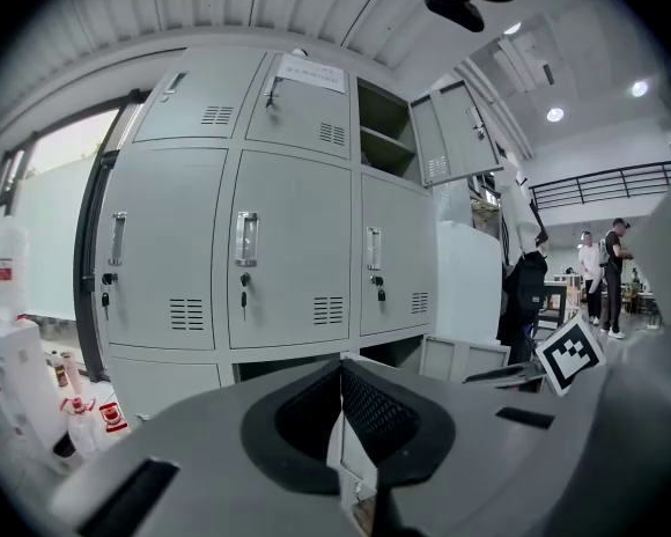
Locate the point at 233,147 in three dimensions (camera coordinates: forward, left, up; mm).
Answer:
(310, 224, 267)

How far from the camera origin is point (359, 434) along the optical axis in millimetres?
77

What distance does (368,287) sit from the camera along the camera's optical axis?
0.42 m

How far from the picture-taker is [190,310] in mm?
274

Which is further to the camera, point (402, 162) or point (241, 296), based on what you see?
point (402, 162)

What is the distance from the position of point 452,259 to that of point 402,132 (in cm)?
62.2

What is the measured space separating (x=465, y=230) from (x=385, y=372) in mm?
638

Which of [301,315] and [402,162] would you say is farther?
[402,162]

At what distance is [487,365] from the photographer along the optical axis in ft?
1.17

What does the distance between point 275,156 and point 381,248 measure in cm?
33.5

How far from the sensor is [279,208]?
34.8cm

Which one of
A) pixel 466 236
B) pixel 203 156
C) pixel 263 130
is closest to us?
pixel 203 156

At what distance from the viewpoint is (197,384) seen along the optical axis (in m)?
0.26

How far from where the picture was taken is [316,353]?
365 millimetres

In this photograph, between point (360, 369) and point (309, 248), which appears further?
point (309, 248)

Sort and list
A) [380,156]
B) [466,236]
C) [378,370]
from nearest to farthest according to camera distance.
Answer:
[378,370], [466,236], [380,156]

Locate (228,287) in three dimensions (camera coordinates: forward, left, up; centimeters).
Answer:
(30.6, 20.6, -3.6)

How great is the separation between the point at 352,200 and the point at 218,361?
46.7 cm

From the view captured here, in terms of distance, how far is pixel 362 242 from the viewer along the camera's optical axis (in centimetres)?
42.1

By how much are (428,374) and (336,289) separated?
442 mm

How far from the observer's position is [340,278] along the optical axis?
395 mm

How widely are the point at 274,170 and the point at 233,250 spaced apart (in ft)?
0.64

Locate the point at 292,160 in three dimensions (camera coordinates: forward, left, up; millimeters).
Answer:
(361, 99, 249)
